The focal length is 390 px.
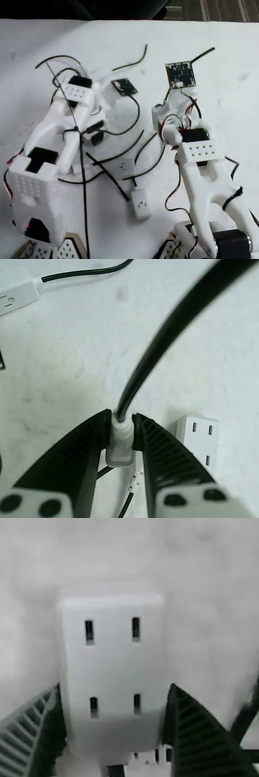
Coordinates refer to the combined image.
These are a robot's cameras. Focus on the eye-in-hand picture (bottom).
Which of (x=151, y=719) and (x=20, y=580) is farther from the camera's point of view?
(x=151, y=719)

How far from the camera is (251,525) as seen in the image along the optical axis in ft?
0.32

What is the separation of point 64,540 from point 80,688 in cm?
4.1

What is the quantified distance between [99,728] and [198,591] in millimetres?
48

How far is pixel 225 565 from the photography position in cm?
10.1

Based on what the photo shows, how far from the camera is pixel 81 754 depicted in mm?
119

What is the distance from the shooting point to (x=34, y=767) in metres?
0.09

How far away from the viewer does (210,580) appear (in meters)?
0.10

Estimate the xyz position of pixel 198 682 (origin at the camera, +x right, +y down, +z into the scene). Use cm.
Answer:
(2.1, 1.0, 12.2)

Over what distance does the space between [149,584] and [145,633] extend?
0.01 metres

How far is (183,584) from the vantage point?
0.334 ft

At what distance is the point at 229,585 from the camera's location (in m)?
0.10

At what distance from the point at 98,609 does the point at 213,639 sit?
0.115 feet

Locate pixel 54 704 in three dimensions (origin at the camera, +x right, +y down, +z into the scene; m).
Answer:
(-0.022, 0.016, 0.112)

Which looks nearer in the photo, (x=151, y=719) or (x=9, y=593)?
(x=9, y=593)

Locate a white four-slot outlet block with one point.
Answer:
(108,650)

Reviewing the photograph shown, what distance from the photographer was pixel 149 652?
0.11 m
